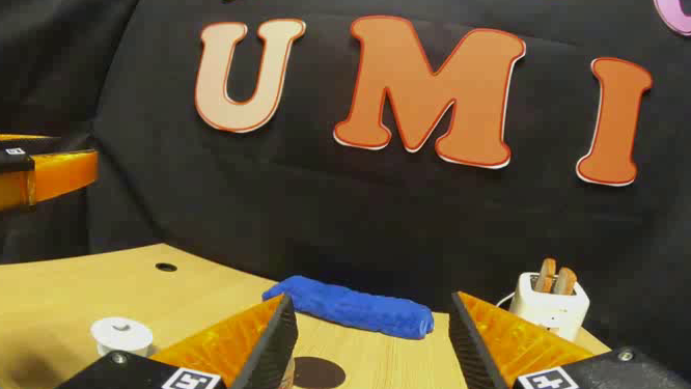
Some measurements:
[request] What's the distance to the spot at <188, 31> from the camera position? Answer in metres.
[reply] 0.710 m.
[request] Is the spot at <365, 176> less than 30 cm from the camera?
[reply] Nope.
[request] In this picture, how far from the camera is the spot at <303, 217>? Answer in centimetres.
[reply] 68.1 cm.
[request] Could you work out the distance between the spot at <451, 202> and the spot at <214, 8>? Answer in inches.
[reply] 29.7 in.
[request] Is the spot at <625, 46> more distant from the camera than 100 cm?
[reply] Nope.
